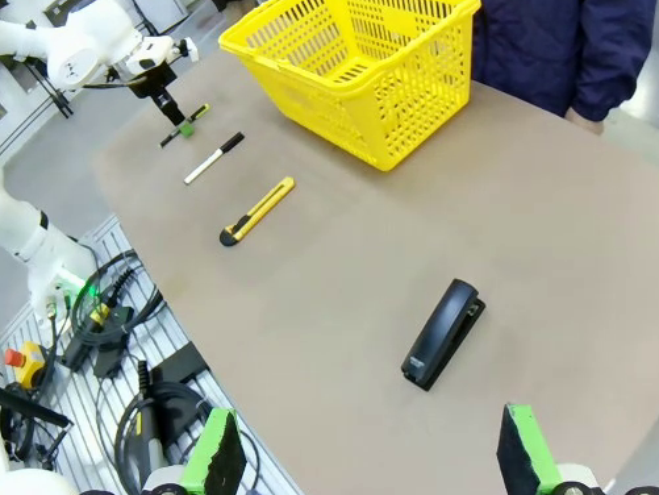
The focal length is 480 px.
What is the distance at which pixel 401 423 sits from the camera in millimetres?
475

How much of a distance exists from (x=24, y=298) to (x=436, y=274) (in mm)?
2775

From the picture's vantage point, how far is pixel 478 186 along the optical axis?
2.009 feet

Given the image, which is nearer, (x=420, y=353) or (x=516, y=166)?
(x=420, y=353)

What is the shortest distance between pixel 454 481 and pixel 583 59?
69.1cm

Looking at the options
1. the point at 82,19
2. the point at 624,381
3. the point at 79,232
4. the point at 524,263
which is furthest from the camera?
the point at 79,232

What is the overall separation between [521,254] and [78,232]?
272.8cm

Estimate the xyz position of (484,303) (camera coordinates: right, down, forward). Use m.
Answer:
(0.175, 0.063, 0.518)

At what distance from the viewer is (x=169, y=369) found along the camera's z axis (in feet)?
2.589

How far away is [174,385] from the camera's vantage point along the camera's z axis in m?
0.755

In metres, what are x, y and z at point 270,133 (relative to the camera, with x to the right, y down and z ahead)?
(-0.107, -0.204, 0.837)

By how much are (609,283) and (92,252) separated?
107.9cm

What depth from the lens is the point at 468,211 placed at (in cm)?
59.5

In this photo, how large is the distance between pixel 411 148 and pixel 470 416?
384 mm

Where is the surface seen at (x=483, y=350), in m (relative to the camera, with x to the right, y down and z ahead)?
(0.166, 0.111, 0.489)

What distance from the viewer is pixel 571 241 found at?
52.1cm

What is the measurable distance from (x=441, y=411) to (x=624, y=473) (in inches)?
38.92

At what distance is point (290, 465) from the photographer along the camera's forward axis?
49.0 cm

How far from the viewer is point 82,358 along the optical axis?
88.3cm

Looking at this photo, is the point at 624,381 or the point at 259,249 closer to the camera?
the point at 624,381

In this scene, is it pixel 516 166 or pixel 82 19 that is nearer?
pixel 516 166

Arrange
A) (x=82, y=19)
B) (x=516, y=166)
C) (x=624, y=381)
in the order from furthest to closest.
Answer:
(x=82, y=19) → (x=516, y=166) → (x=624, y=381)

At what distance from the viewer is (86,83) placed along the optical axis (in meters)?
0.747
